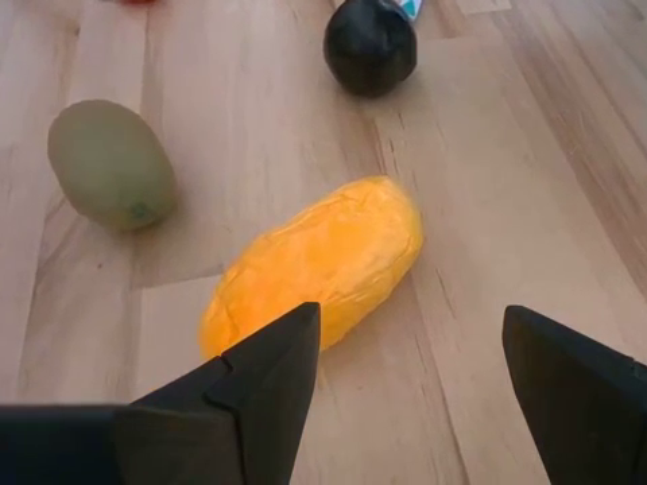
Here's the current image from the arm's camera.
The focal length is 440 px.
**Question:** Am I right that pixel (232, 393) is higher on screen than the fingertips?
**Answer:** No.

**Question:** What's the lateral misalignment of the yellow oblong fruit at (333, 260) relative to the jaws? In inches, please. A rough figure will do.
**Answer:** The off-center distance of the yellow oblong fruit at (333, 260) from the gripper centerline is 1 in to the left.

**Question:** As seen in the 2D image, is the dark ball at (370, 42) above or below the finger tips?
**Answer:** The dark ball at (370, 42) appears above the finger tips in the 2D image.

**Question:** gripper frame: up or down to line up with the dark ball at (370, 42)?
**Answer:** For pointing at the dark ball at (370, 42), the required vertical shift in gripper coordinates is up.

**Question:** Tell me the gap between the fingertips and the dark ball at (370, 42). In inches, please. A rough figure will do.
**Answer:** From the end effector fingertips to the dark ball at (370, 42) it is 8 in.

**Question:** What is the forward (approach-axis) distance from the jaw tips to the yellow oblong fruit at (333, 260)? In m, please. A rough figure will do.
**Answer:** Projected onto the approach axis, the distance from the fingertips to the yellow oblong fruit at (333, 260) comes to 0.06 m.

